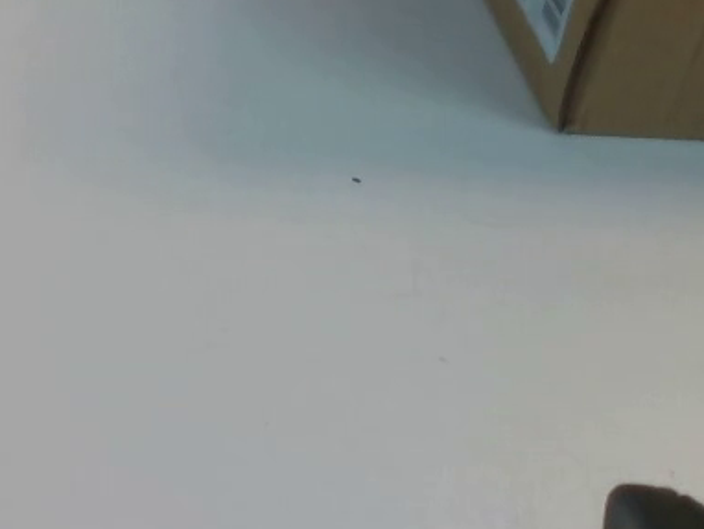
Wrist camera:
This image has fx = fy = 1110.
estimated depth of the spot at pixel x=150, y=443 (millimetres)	268
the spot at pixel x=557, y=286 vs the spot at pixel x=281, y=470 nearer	spot at pixel x=281, y=470
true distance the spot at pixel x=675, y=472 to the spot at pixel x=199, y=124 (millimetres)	189
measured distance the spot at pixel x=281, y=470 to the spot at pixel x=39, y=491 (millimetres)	58
